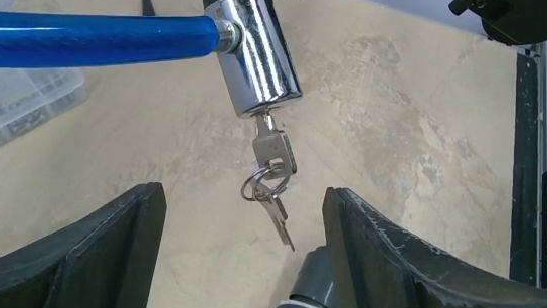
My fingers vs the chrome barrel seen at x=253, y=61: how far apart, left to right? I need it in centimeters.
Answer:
Right 0.4 cm
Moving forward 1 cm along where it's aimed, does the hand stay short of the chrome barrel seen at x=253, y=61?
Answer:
Yep
